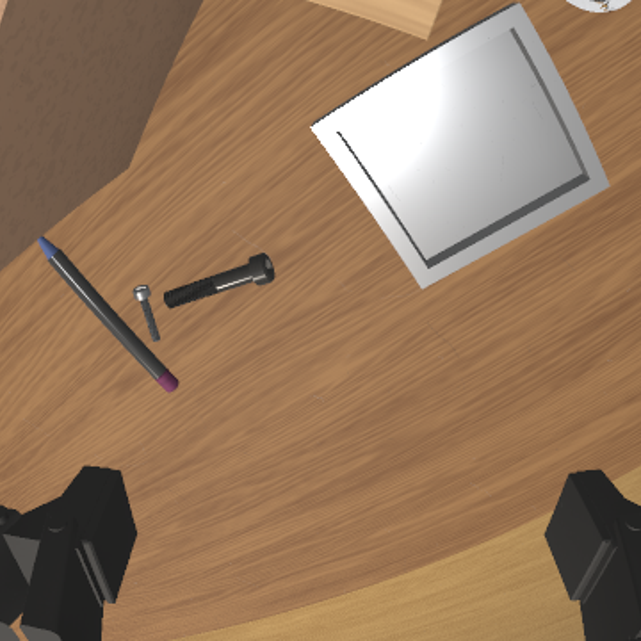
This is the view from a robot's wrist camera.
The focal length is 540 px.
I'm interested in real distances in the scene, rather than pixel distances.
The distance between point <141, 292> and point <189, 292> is 1.1 inches.
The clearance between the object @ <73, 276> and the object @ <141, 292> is 0.3 inches.
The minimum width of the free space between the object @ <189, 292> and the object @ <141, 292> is 0.4 inches.
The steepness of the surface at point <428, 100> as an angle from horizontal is 0°.
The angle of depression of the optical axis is 58°.
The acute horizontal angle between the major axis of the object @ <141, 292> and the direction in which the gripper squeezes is 82°.
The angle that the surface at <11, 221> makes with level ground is 90°.
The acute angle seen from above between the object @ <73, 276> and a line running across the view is 56°.
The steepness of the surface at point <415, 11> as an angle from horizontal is 0°.
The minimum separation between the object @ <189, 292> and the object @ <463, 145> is 2.2 inches.
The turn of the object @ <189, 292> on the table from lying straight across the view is 21°.
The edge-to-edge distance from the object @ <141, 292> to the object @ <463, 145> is 4.9 inches.
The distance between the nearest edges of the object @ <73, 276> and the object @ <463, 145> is 6.0 inches.
